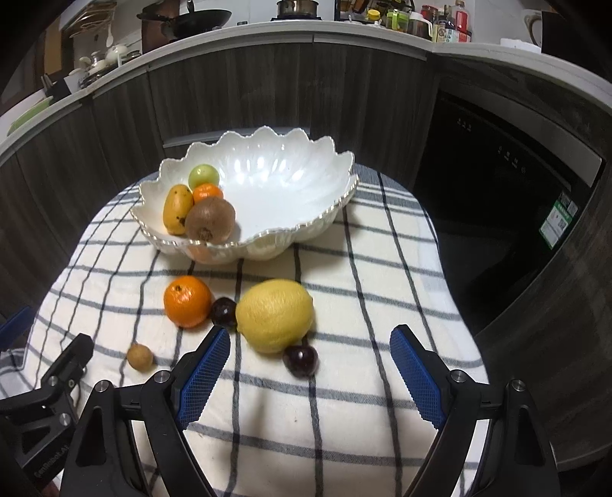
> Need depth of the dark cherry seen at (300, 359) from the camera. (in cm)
16
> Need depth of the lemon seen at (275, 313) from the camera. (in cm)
16
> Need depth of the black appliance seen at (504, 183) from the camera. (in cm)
33
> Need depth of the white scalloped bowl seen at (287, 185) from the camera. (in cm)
34
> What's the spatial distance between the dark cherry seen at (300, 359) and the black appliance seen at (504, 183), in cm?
48
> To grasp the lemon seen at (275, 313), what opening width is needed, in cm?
6
